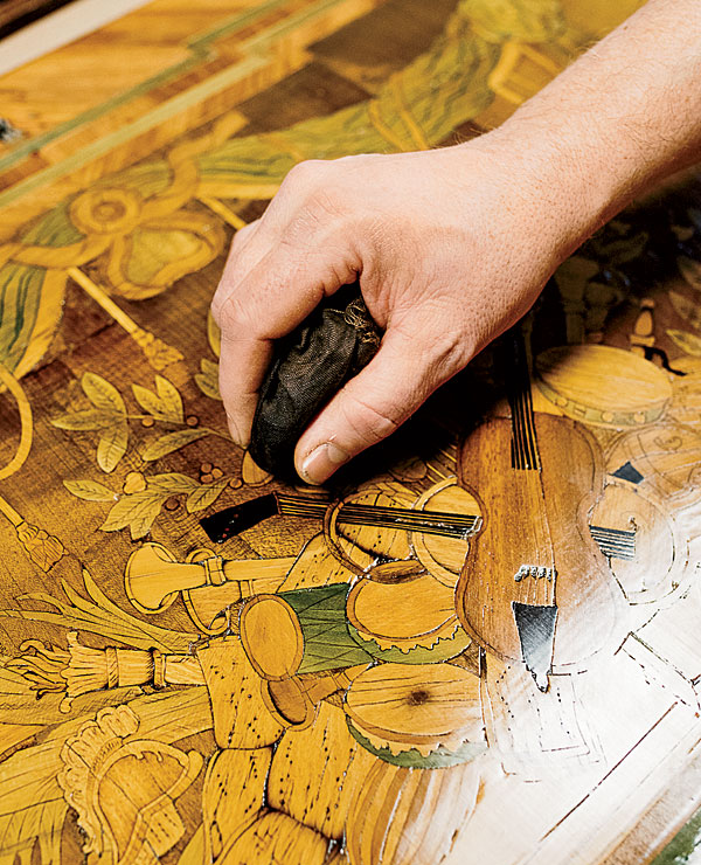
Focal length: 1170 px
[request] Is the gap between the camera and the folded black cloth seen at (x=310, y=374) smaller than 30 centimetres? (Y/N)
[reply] N
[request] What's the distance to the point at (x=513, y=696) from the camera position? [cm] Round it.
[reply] 36 centimetres
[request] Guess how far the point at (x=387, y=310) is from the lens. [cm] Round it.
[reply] 38 centimetres
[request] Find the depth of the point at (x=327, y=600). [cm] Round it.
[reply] 38 centimetres
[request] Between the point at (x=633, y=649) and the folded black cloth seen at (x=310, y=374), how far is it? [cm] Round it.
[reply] 13 centimetres
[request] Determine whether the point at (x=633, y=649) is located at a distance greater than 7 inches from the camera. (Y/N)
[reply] Y
